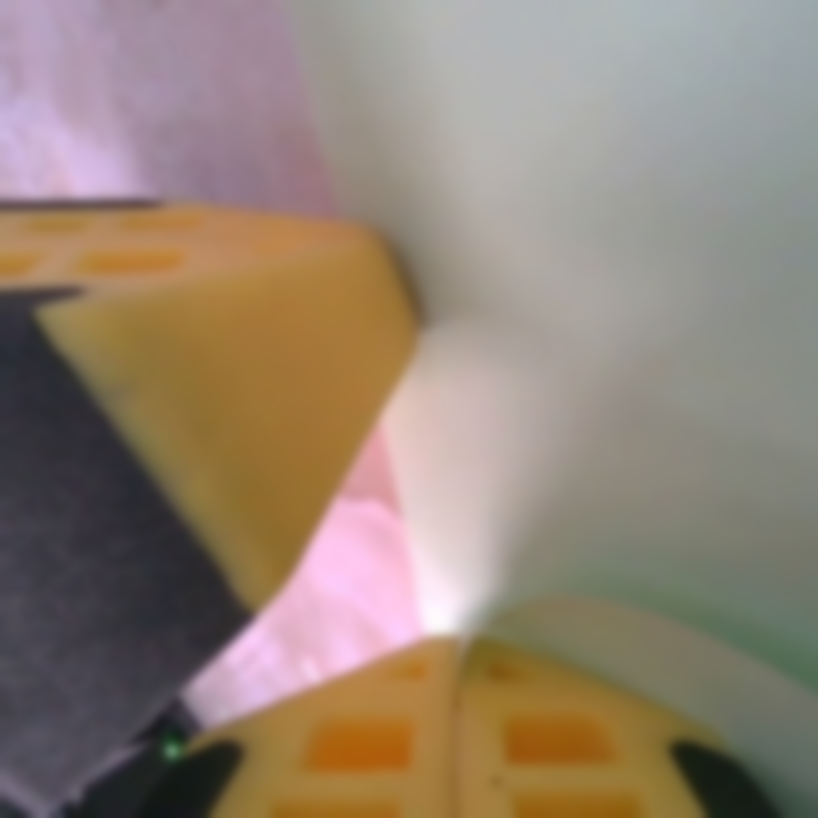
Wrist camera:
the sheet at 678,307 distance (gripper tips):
6.0 cm.
